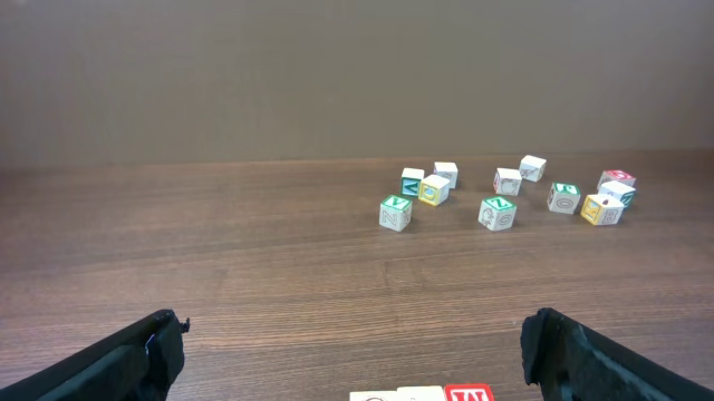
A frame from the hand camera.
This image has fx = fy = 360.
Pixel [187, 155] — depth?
23.4 inches
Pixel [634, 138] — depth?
26.5 inches
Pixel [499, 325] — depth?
12.4 inches
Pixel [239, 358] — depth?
11.1 inches
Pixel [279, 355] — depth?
11.2 inches
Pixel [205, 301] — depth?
13.1 inches
